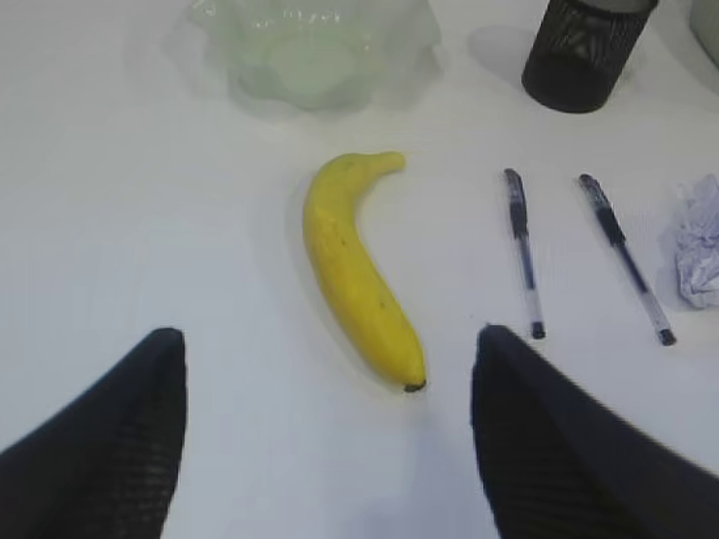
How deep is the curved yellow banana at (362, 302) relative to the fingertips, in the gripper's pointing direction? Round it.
10 inches
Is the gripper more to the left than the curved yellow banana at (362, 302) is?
yep
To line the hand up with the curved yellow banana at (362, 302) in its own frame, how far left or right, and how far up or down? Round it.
right 1 inch and down 5 inches
